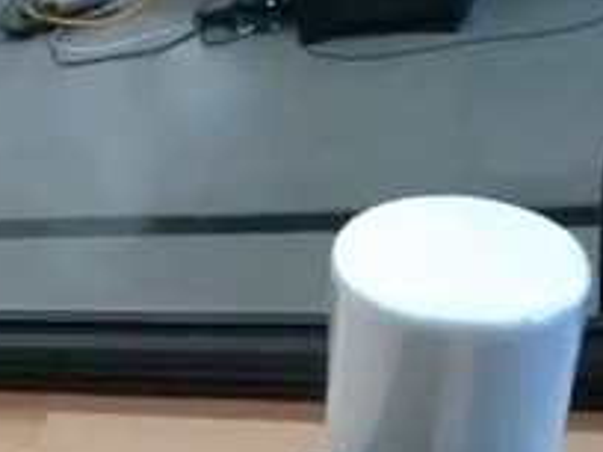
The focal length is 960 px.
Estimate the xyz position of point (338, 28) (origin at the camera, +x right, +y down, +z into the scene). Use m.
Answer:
(0.108, -0.554, 2.814)

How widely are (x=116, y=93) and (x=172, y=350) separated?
8.409ft

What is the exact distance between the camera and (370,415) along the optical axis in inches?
3.21

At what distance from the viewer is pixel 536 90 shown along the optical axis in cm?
236.7

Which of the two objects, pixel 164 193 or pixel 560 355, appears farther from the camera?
pixel 164 193

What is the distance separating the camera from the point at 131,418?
0.30 m

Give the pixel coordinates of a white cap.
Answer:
(462, 338)

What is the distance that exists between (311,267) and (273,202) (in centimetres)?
28.2

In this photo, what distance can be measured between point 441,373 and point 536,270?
0.01 meters

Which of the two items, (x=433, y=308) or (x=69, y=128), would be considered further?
(x=69, y=128)

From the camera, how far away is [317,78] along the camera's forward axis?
263.0 centimetres

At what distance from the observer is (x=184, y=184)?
2272 mm

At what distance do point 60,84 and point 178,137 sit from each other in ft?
2.02

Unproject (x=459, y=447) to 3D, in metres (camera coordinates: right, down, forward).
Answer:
(0.013, 0.019, 0.079)

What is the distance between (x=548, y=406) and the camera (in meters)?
0.08

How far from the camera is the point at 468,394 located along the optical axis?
0.08 metres

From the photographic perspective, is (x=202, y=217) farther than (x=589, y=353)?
Yes

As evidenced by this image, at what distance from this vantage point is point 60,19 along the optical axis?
334.9cm
